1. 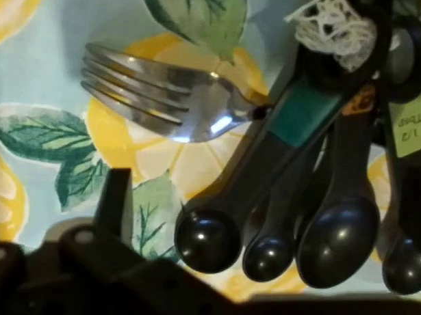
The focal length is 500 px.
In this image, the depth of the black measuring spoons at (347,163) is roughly 20.0cm.
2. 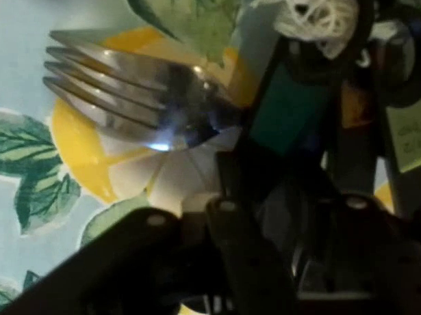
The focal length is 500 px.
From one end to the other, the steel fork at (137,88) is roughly 6.6cm.
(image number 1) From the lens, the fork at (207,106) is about 18.9cm away.
